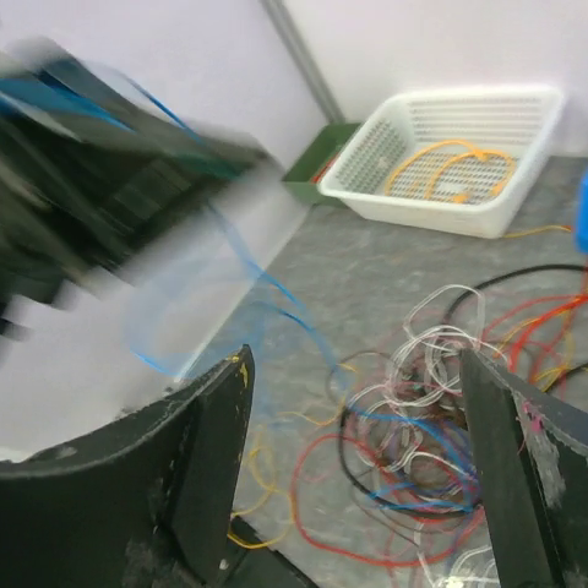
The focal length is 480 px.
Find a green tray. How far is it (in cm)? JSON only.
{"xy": [300, 178], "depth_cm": 102.3}
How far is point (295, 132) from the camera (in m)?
0.99
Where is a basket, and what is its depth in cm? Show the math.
Pixel: (510, 121)
Edges: (354, 136), (543, 166)
Size in the image = sqrt((543 - 354)^2 + (166 - 136)^2) = 191 px
Physical size: about 33.3 cm
Distance = focal length * physical size / size in the image = 480 * 33.3 / 191 = 83.7 cm
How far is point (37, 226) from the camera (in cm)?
20.9
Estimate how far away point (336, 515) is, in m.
0.57
